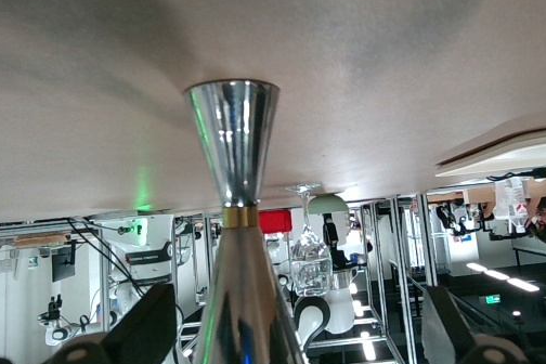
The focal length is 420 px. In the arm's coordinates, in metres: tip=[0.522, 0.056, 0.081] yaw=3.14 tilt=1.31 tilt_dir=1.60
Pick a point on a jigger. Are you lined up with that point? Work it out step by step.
Jigger: pixel (242, 298)
Where the gripper would land if it went straight down: (299, 309)
Gap right in the picture ~ -0.020 m
Gap up in the picture ~ 0.012 m
Picture right, in the arm's axes = (cos(yaw), sin(yaw)) = (cos(3.14), sin(3.14)) = (-1.000, 0.002)
Picture up, in the arm's axes = (-sin(yaw), cos(yaw)) = (-0.002, -1.000)
Move = gap right * picture right + gap up * picture up = -0.020 * (-1.000, 0.002) + 0.012 * (-0.002, -1.000) = (0.020, -0.012) m
Target = tip + move = (0.522, 0.056) + (0.020, -0.012) = (0.542, 0.044) m
Distance to move = sqrt(0.020**2 + (-0.012)**2) = 0.023 m
Lined up (within 0.02 m)? 0.023 >= 0.02, so no
